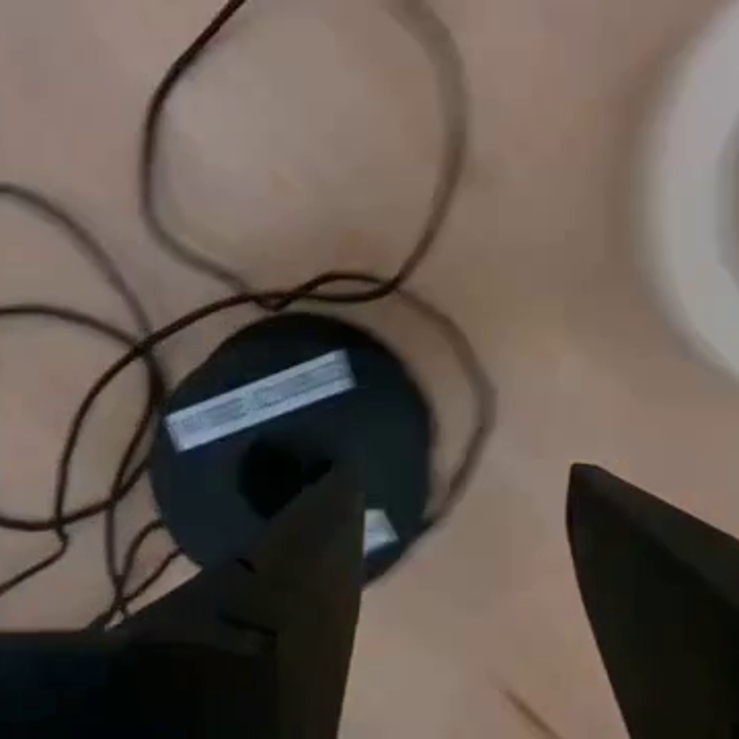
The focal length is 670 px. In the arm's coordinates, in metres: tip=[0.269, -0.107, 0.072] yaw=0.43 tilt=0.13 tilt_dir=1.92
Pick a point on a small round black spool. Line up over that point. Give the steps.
Small round black spool: at (224, 483)
Spot straight below the gripper: (444, 381)
Offset right in the picture ≈ -0.051 m
Offset up in the picture ≈ -0.016 m
Picture right, in the arm's axes = (cos(yaw), sin(yaw)) = (cos(0.43), sin(0.43)) = (0.909, 0.417)
Picture up, in the arm's axes = (-sin(yaw), cos(yaw)) = (-0.417, 0.909)
Move = offset right × picture right + offset up × picture up = -0.051 × (0.909, 0.417) + (-0.016) × (-0.417, 0.909) = (-0.040, -0.036) m
New position = tip + move = (0.269, -0.107) + (-0.040, -0.036) = (0.229, -0.143) m
Length of the move = √((-0.040)² + (-0.036)²) = 0.054 m
Lined up before moving (within 0.02 m)? 0.054 ≥ 0.02, so no
